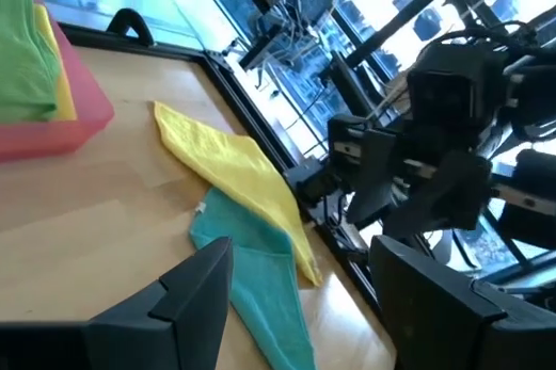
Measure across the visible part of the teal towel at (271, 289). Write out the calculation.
True span ≈ 27.7 cm
Edges: (210, 191), (313, 356)
Apparent span = √((313 - 210)² + (356 - 191)²) = 195 px
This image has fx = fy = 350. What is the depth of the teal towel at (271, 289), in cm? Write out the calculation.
Distance = focal length × true span / apparent span = 350 × 27.7 / 195 = 49.7 cm
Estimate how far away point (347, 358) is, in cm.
54.9
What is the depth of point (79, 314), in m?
0.31
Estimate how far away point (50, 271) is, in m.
0.31
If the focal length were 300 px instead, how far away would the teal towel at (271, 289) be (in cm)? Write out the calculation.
Distance = focal length × true span / apparent span = 300 × 27.7 / 195 = 42.6 cm
